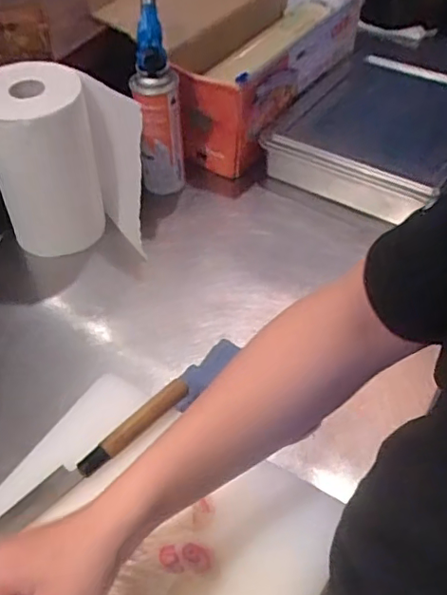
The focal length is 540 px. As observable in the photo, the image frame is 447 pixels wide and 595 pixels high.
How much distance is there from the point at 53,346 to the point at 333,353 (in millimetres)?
393

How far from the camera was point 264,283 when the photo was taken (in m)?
0.746

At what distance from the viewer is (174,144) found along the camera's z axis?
79.6 cm

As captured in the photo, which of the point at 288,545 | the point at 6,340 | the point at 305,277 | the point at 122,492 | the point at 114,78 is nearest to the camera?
the point at 122,492

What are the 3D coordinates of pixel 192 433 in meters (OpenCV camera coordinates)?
(-0.022, 0.093, 0.358)

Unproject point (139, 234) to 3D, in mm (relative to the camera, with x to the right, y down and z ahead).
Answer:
(-119, -82, 767)

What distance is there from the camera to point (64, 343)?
2.160ft

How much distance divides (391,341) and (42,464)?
0.340 metres

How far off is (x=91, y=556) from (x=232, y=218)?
0.590m

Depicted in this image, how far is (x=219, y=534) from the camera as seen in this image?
45.2 cm

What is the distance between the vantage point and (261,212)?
838mm

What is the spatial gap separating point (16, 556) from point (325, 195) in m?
0.663

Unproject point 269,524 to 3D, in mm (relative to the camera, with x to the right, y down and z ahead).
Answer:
(41, 203, 465)

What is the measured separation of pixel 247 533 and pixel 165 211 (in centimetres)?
50.6

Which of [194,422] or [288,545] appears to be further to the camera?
[288,545]

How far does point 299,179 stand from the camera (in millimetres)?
841

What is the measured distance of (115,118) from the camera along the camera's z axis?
675 millimetres

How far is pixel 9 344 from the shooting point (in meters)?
0.650

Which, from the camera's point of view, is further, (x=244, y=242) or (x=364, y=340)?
(x=244, y=242)

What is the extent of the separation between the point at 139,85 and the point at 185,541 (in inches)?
22.39

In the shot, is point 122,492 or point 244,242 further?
point 244,242

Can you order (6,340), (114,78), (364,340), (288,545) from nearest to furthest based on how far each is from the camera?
(364,340) < (288,545) < (6,340) < (114,78)

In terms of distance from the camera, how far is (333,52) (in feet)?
3.080
